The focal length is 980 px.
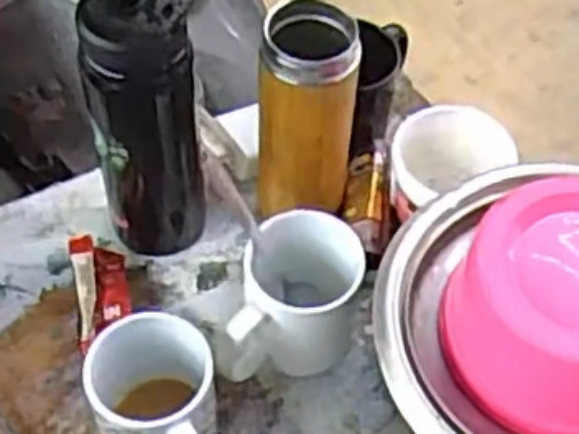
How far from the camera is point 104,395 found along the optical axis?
2.028ft

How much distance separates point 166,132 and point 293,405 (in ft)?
0.707

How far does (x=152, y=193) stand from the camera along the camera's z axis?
73.1cm

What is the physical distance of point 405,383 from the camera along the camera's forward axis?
59.3 cm

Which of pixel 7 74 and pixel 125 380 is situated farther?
pixel 7 74

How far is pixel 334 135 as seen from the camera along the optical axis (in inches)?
28.06

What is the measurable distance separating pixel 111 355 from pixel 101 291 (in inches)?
4.65

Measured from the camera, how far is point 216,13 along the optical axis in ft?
3.399

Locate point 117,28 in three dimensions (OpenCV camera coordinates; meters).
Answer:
(-0.105, -0.115, 0.606)

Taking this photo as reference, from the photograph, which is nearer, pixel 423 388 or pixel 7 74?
pixel 423 388

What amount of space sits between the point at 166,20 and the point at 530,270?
0.866ft

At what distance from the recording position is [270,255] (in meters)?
0.690

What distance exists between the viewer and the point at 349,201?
2.607 ft

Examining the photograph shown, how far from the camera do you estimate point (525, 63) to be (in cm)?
192.2

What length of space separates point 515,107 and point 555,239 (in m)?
1.325

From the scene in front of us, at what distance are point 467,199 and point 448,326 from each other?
0.102 metres

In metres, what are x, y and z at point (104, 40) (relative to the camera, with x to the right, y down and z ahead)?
(-0.113, -0.108, 0.607)

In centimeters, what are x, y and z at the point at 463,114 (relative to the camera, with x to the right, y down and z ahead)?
(14.2, -8.4, 80.2)

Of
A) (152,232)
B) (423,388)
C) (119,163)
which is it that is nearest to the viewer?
(423,388)

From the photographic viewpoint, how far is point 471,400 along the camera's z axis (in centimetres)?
62.0

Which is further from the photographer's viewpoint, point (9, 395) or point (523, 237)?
point (9, 395)

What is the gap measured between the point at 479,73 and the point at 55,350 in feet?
4.414

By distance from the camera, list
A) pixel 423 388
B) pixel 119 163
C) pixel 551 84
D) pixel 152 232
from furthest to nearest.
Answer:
pixel 551 84 > pixel 152 232 > pixel 119 163 > pixel 423 388
